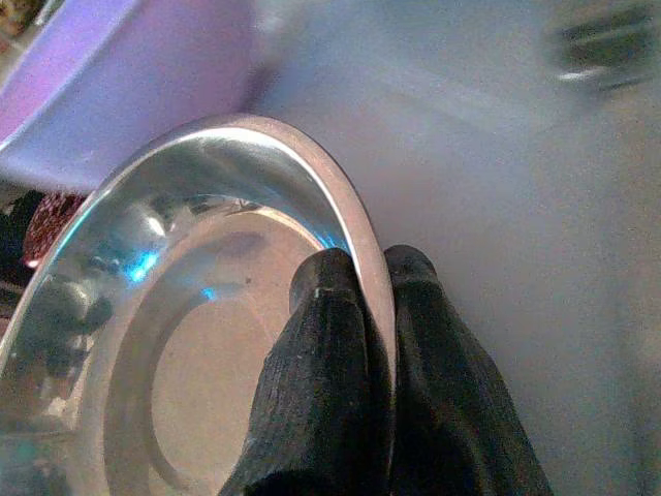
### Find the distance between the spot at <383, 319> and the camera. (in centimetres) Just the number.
7.1

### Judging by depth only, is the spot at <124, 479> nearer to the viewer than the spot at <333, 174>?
nope

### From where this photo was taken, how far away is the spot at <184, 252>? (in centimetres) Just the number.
16.2

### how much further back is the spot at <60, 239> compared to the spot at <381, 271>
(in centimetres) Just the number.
8.6

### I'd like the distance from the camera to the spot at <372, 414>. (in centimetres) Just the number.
6.6

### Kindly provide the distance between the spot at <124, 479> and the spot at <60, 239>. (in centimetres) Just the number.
9.1

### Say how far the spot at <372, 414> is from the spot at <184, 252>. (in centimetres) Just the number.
11.7

